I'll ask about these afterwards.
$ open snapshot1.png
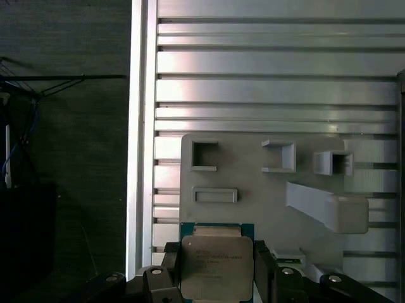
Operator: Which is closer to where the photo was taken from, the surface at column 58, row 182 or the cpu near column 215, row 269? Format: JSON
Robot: {"result": "cpu near column 215, row 269"}
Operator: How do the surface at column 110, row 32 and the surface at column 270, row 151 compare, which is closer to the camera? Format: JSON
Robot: {"result": "surface at column 270, row 151"}
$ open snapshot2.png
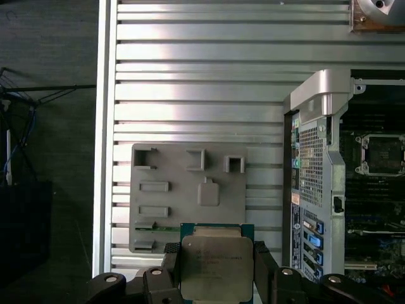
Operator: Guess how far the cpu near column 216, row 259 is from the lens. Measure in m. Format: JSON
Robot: {"result_m": 0.148}
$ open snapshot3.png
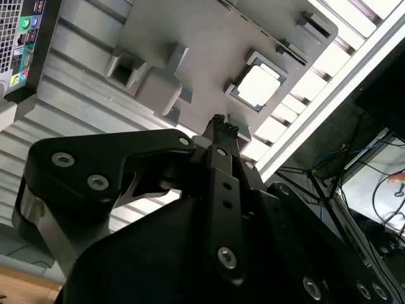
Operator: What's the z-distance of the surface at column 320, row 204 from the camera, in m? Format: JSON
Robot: {"result_m": 1.128}
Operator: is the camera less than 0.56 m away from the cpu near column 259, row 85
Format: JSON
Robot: {"result": true}
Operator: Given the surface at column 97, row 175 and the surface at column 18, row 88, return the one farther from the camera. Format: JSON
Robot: {"result": "surface at column 18, row 88"}
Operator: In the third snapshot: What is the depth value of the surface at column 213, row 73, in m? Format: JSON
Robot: {"result_m": 0.322}
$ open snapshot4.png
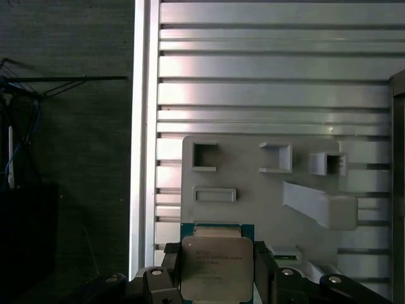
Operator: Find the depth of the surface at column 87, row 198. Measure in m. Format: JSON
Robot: {"result_m": 1.216}
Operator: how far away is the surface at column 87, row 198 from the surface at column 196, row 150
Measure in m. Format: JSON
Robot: {"result_m": 1.059}
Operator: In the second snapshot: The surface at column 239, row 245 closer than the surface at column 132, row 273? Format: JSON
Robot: {"result": true}
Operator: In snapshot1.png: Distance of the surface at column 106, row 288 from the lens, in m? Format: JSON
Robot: {"result_m": 0.096}
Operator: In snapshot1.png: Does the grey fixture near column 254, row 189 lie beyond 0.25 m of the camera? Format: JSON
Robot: {"result": true}
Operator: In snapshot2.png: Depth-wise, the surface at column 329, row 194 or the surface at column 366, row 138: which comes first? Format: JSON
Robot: {"result": "surface at column 329, row 194"}
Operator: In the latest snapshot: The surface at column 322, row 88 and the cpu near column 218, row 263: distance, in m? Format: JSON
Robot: {"result_m": 0.308}
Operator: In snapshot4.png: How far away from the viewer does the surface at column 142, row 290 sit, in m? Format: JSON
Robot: {"result_m": 0.105}
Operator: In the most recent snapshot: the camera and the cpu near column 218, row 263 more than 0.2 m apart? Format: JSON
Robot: {"result": false}
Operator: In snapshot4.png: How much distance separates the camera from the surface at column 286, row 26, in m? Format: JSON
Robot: {"result_m": 0.361}
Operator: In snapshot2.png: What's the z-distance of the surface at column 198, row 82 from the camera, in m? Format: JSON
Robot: {"result_m": 0.487}
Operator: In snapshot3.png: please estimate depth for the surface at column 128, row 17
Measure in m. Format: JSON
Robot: {"result_m": 0.290}
